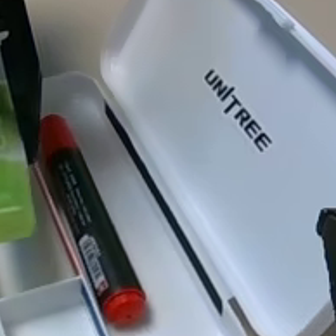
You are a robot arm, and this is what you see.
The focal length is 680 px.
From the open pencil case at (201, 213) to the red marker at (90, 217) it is 47 millimetres.
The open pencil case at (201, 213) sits 295 millimetres from the camera.
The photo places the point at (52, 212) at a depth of 301 millimetres.
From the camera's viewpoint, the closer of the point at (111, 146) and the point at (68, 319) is the point at (68, 319).
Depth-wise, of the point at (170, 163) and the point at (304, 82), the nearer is the point at (304, 82).
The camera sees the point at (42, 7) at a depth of 441 millimetres.
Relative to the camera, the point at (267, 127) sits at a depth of 273 millimetres.
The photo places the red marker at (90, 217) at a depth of 289 millimetres.
